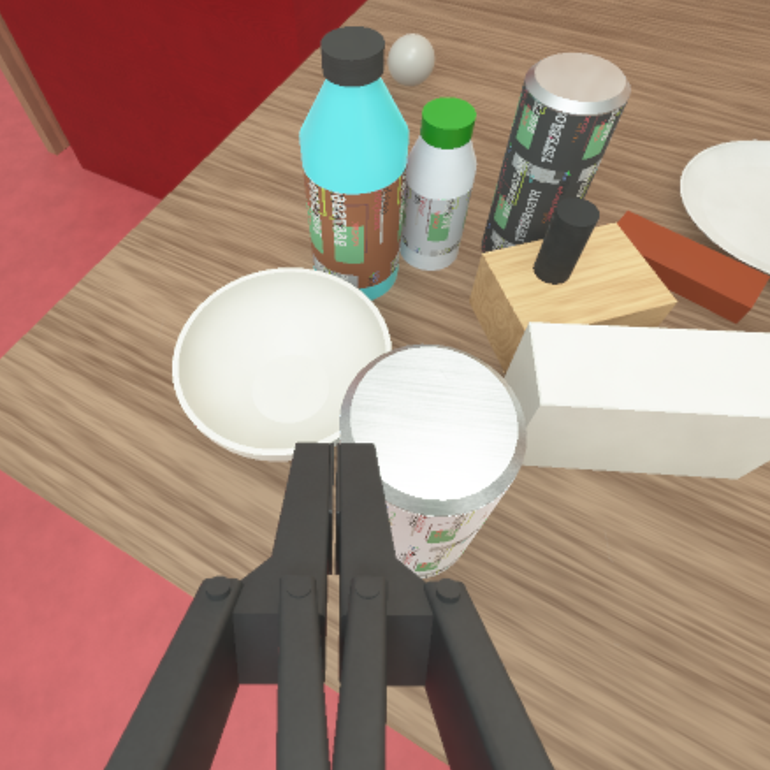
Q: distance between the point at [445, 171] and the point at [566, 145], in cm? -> 6.6
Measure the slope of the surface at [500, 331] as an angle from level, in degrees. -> 90
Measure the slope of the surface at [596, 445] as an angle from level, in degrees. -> 90
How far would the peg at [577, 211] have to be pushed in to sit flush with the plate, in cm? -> 4.6
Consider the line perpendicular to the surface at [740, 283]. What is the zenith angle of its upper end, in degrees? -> 0
